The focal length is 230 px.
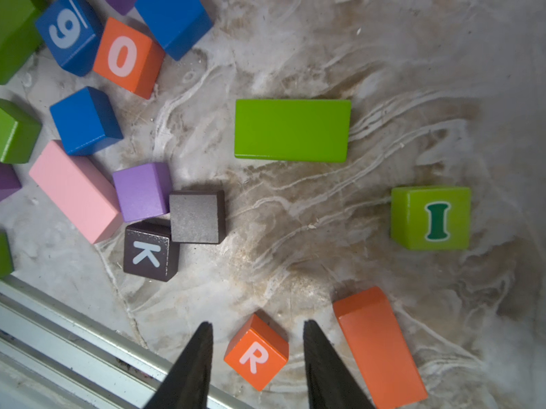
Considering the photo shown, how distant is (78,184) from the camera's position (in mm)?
133

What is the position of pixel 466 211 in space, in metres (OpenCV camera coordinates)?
(0.092, 0.003, 0.116)

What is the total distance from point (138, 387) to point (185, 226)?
0.439ft

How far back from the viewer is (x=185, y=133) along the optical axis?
139mm

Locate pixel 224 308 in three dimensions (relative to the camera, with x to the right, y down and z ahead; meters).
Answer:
(-0.034, 0.066, 0.153)

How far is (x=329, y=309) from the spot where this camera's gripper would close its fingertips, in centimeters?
6.8

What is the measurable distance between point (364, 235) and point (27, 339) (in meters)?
0.27

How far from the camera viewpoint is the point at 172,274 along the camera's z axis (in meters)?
0.14

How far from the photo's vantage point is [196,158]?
14.1 cm

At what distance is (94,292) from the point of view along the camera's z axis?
16.1cm

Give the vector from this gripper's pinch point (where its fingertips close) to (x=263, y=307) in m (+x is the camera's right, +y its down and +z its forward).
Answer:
(-0.001, 0.013, 0.056)

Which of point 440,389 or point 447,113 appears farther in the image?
point 440,389

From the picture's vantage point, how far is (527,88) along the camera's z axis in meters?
0.12

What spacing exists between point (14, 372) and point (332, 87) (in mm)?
308

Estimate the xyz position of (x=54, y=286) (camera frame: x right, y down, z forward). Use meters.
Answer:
(-0.165, 0.058, 0.163)

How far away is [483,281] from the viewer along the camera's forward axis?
0.14 meters

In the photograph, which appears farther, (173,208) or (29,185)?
(29,185)

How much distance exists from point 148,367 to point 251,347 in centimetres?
8.9

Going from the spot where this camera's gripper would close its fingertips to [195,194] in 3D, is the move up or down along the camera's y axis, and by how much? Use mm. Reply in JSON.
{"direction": "up", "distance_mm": 56}

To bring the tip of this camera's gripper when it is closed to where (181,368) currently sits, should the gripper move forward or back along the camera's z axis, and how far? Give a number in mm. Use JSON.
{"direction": "back", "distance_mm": 28}

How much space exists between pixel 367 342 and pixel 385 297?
0.086 ft

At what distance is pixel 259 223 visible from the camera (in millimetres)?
144

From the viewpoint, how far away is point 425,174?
0.13m

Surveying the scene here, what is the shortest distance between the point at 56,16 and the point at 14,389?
10.23 inches
